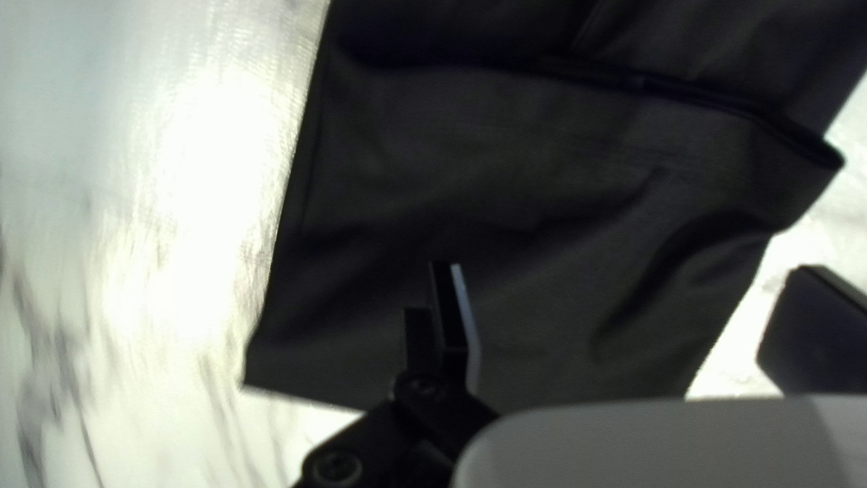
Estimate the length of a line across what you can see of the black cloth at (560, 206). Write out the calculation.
True span ≈ 23.1 cm
Edge pixels: (282, 206), (808, 206)
Span in the image = 808 - 282 = 526 px
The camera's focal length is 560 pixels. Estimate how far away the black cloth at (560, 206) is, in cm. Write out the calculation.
Distance from the camera = focal length · true span / span in the image = 560 · 23.1 / 526 = 24.6 cm
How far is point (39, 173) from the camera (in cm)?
28.3
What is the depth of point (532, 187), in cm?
24.7
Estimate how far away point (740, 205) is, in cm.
23.8
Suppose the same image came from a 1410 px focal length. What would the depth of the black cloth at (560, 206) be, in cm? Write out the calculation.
Distance from the camera = focal length · true span / span in the image = 1410 · 23.1 / 526 = 61.9 cm
